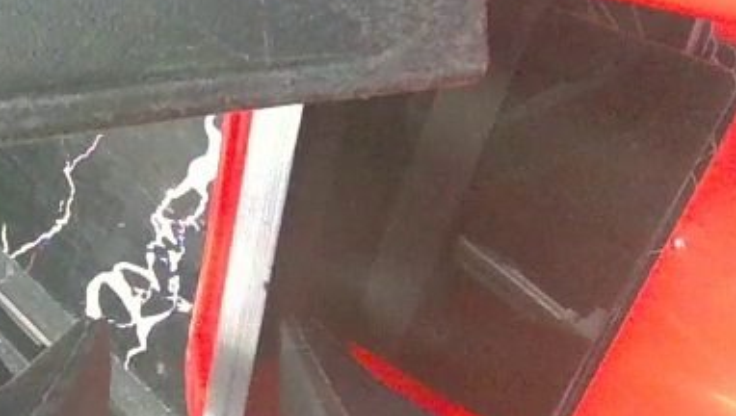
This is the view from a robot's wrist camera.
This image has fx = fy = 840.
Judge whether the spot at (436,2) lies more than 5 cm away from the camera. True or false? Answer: true
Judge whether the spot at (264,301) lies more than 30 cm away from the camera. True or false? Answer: false
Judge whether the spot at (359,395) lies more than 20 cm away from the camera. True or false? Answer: false
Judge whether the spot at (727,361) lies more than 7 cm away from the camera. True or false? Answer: true
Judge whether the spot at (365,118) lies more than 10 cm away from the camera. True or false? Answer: true
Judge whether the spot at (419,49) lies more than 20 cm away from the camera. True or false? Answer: false
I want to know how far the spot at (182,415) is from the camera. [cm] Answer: 25.0
